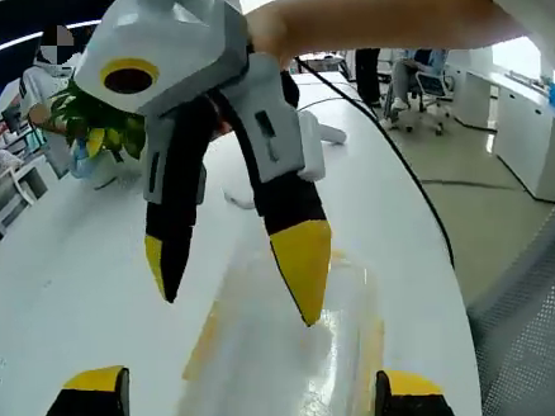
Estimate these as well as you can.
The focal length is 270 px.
Q1. So how far away from us is the point at [217, 116] in this picture, in cm? Round it.
A1. Approximately 17cm.

Q2. So how far away from us is the point at [276, 379] in this picture, in cm? Round it.
A2. Approximately 19cm.

Q3. So how far away from us is the point at [137, 211] in this picture, in cm? Round it.
A3. Approximately 46cm.

Q4. So how far away from us is the point at [487, 240] in this picture, in cm? Round it.
A4. Approximately 128cm.

